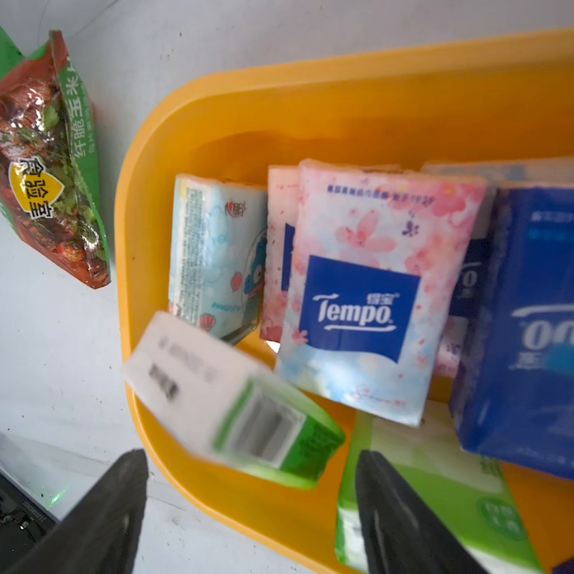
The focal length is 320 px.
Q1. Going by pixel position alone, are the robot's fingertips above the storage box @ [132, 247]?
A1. No.

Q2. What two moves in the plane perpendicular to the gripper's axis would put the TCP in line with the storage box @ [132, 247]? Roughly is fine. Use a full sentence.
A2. To line the gripper up with the storage box @ [132, 247] in its own frame, it should move 5 centimetres to the left and 4 centimetres up.

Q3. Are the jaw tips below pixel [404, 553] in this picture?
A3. No.

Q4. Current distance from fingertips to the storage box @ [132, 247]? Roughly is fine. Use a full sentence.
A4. Measured at the fingertips, my distance to the storage box @ [132, 247] is 9 centimetres.

